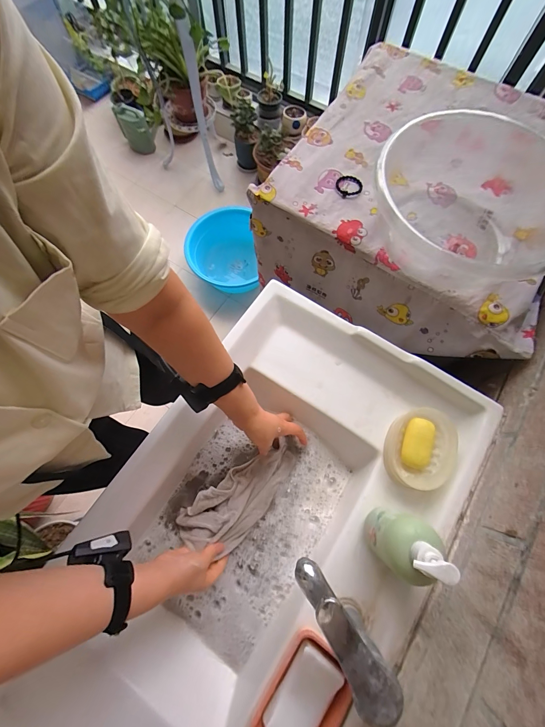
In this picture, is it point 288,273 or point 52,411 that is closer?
point 52,411

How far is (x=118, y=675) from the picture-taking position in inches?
16.02

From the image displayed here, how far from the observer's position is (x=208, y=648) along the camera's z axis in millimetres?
475

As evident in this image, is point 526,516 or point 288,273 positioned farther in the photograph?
point 288,273

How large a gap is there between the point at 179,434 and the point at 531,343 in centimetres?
63.5

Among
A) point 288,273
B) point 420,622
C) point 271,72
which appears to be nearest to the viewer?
point 420,622

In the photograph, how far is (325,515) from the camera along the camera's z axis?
1.724 feet

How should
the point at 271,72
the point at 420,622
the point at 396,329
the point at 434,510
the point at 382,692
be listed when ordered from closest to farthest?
the point at 382,692 < the point at 420,622 < the point at 434,510 < the point at 396,329 < the point at 271,72

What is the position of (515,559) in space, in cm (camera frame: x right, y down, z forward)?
(26.6, 21.4, 31.6)

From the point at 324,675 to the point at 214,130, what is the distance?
2142 mm

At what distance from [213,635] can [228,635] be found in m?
0.025

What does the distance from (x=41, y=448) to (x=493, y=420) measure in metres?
0.593

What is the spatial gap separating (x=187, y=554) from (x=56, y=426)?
29.7 centimetres

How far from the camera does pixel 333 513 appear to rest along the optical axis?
526 mm

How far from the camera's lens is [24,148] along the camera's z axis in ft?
0.541

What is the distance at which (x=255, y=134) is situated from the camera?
4.776ft

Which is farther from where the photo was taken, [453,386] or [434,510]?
[453,386]

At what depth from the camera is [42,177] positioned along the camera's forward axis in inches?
6.94

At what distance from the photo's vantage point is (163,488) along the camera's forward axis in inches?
21.07

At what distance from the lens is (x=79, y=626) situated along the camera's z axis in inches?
11.54

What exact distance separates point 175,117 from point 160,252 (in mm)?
1493

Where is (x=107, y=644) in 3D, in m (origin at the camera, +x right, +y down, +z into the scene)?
(-0.244, 0.416, 0.427)

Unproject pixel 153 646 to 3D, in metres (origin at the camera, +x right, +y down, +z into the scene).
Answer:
(-0.184, 0.439, 0.448)
